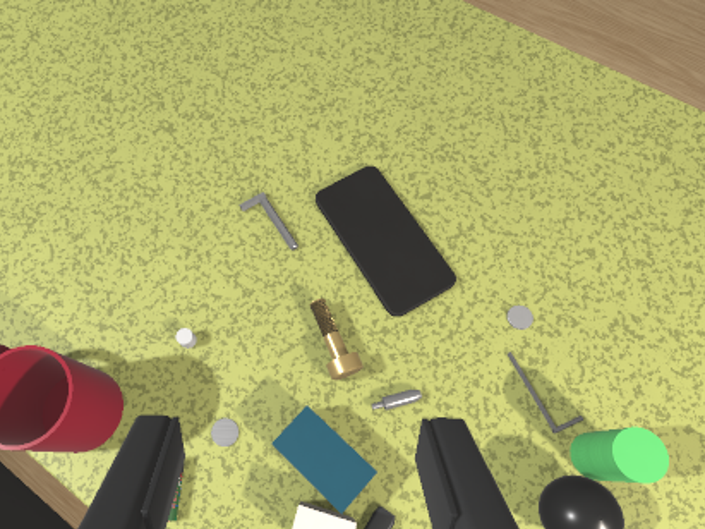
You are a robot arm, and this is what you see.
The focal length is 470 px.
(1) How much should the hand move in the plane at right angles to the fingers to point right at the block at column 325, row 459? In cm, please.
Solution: 1.9 right; 22.7 down
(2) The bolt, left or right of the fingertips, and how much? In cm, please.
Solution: 3.0 right
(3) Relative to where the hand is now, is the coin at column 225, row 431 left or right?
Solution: left
